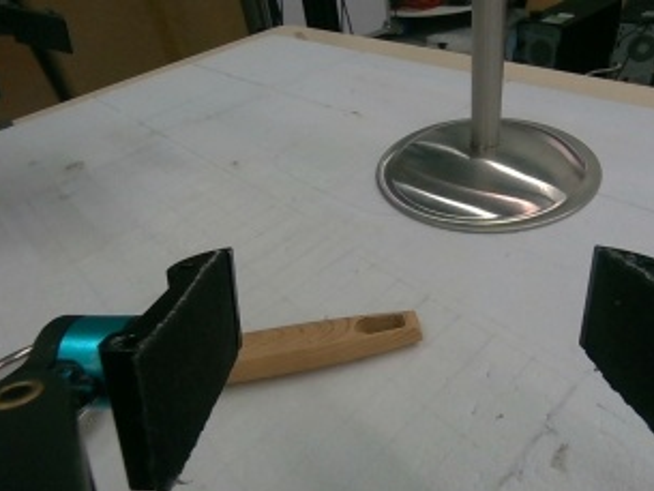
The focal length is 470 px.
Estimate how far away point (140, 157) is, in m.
0.411
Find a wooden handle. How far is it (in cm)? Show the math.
Position in the image: (303, 348)
Endpoints: (319, 323), (326, 365)
Apparent span = sqrt((326 - 319)^2 + (365 - 323)^2) = 43 px
True span ≈ 1.9 cm
Depth = focal length * true span / apparent span = 470 * 1.9 / 43 = 20.8 cm
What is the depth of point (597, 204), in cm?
28.1
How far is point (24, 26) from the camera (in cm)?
30.3
